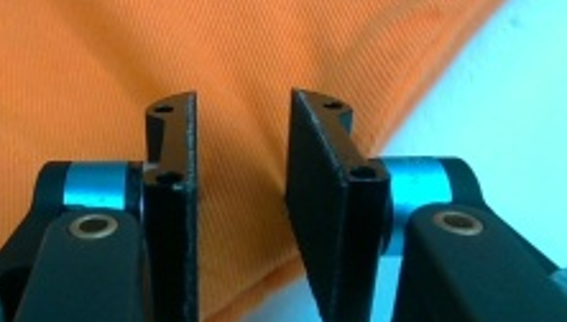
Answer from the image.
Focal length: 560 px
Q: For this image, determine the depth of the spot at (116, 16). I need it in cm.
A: 11.7 cm
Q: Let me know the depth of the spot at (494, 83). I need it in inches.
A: 5.6 in
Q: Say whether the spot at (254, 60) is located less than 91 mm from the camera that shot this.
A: no
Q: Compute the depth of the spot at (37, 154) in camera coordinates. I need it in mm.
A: 102 mm
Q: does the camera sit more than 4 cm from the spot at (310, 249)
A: yes
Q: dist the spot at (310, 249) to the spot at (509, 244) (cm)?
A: 3.1 cm
